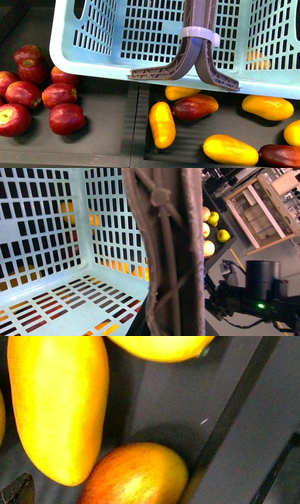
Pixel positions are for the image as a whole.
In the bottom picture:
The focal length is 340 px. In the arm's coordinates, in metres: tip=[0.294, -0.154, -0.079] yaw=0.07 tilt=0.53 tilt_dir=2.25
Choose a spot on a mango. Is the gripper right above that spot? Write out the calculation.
Mango: pixel (58, 382)
Spot straight below the gripper: (211, 441)
Offset right in the picture ≈ -0.085 m
Offset up in the picture ≈ 0.029 m
Picture right, in the arm's axes = (cos(yaw), sin(yaw)) = (cos(0.07), sin(0.07)) = (0.998, 0.070)
Picture up, in the arm's axes = (-sin(yaw), cos(yaw)) = (-0.070, 0.998)
Move = offset right × picture right + offset up × picture up = -0.085 × (0.998, 0.070) + 0.029 × (-0.070, 0.998) = (-0.087, 0.023) m
Goal = tip + move = (0.294, -0.154) + (-0.087, 0.023) = (0.207, -0.131) m
Length of the move = √((-0.087)² + 0.023²) = 0.090 m
Lined up (within 0.02 m)? 0.090 ≥ 0.02, so no
